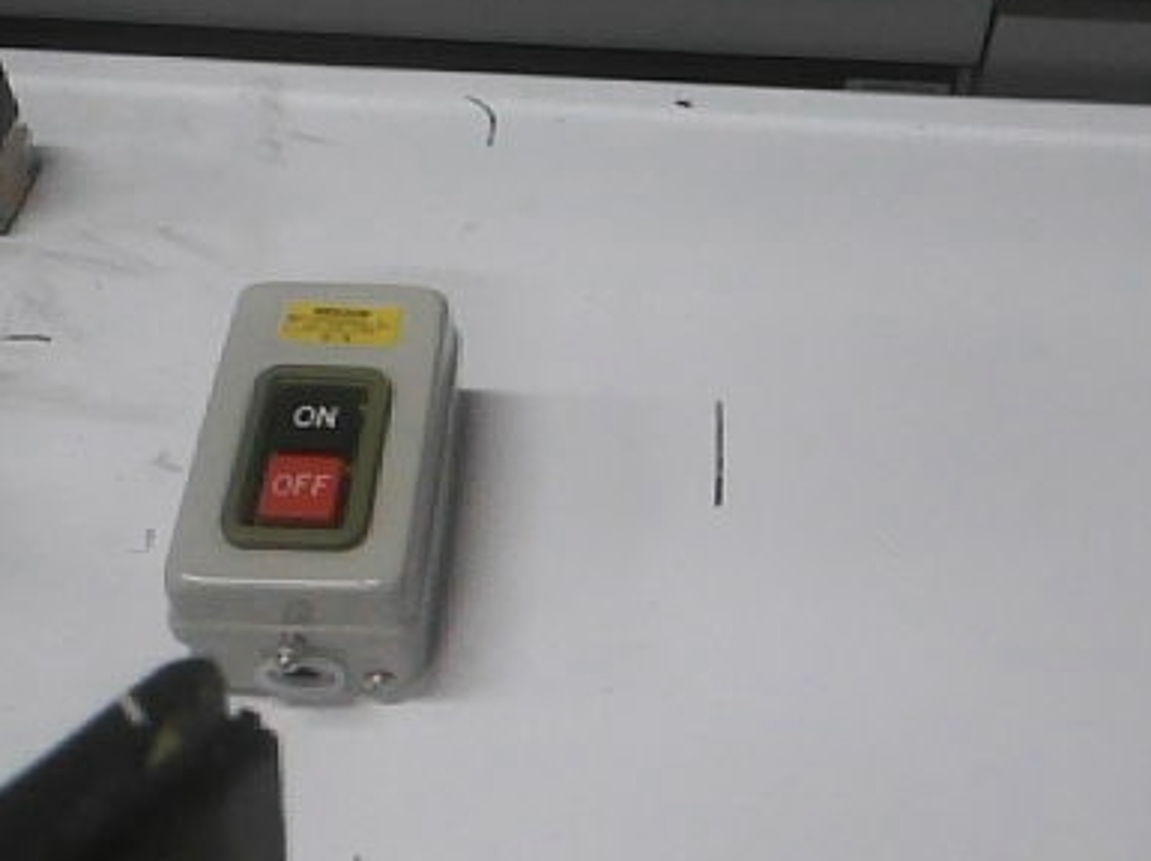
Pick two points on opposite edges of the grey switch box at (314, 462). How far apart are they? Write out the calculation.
Real size: about 10.5 cm
Opposite edges: (295, 697), (329, 286)
Apparent size = sqrt((329 - 295)^2 + (697 - 286)^2) = 412 px
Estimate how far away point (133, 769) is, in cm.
9.4
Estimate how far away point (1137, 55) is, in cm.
52.7
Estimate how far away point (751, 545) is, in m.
0.406
